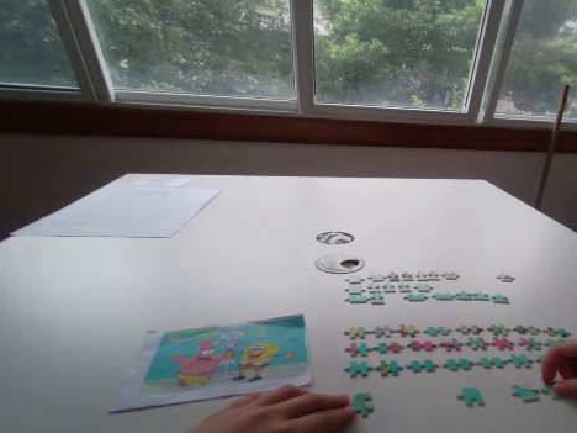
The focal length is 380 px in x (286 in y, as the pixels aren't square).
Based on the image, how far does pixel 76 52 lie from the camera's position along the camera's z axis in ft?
5.208

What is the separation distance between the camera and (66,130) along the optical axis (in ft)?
5.924

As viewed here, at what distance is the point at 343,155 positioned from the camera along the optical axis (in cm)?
166.6

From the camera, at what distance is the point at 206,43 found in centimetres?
780.6

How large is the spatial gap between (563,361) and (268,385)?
0.255 m

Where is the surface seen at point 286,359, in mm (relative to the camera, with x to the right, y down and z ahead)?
(0, 175, 345)

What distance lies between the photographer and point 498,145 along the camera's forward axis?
1.534m

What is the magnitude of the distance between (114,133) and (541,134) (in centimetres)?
174.8

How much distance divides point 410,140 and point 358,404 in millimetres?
1508

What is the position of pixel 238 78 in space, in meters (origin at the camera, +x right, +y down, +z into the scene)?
(-0.663, -2.978, 7.128)

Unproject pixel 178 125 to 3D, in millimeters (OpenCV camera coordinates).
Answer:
(-380, -449, 1692)

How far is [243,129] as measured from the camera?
1.629 meters

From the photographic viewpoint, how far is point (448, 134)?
4.930 feet

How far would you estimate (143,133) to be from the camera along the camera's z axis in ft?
5.725

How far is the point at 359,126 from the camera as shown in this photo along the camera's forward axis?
1.519 metres
